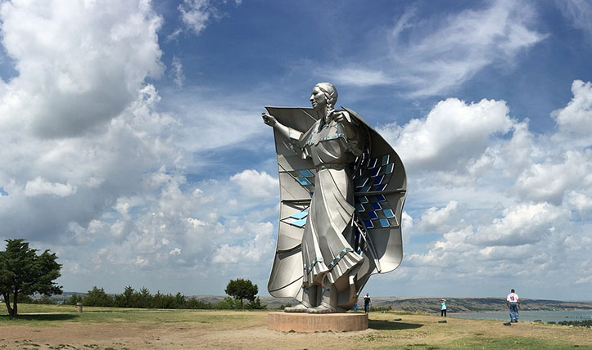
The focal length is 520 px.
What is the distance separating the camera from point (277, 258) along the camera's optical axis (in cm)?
2163

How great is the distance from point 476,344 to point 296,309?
7.17 meters

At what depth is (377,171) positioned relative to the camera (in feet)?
68.9

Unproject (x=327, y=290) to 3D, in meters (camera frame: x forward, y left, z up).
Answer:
(19.14, -1.14, -4.23)

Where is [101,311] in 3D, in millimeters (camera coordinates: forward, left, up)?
(29933, 10902, -7689)

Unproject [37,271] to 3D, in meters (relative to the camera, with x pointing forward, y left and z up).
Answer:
(23.53, 11.35, -4.23)

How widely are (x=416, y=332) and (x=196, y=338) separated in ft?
25.0

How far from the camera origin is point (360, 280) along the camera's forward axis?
19734 millimetres

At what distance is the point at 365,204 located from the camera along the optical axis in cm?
2118

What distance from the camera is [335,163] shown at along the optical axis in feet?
65.6

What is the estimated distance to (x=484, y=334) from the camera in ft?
56.2

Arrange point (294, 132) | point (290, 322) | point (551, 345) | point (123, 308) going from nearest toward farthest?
point (551, 345)
point (290, 322)
point (294, 132)
point (123, 308)

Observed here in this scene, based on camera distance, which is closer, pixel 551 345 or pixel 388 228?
pixel 551 345

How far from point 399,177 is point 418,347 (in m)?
7.70

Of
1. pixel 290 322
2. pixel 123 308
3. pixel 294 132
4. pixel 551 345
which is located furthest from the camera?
pixel 123 308

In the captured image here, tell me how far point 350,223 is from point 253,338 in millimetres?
5438

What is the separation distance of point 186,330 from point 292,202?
21.9 ft

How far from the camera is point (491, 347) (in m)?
13.8

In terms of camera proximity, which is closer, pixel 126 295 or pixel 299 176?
pixel 299 176

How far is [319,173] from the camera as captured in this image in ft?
66.4

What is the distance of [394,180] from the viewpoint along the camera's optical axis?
2056 centimetres

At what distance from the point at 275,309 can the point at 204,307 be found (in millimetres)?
5397
